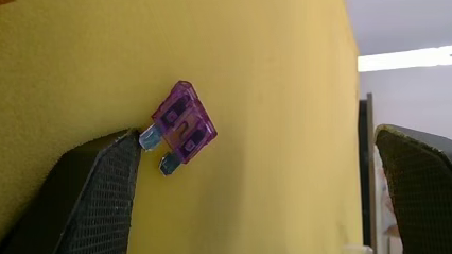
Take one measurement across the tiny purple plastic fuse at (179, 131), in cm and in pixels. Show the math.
True size ≈ 1.6 cm
Endpoints: (158, 108), (198, 152)
Size in the image = √((198 − 158)² + (152 − 108)²) = 59 px
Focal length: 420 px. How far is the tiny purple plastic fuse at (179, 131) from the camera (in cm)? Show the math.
Depth = focal length × true size / size in the image = 420 × 1.6 / 59 = 11.4 cm
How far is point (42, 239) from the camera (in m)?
0.059
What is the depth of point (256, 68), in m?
0.173
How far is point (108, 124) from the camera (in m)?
0.088
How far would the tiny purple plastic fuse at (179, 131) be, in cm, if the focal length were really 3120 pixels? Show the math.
Depth = focal length × true size / size in the image = 3120 × 1.6 / 59 = 84.6 cm
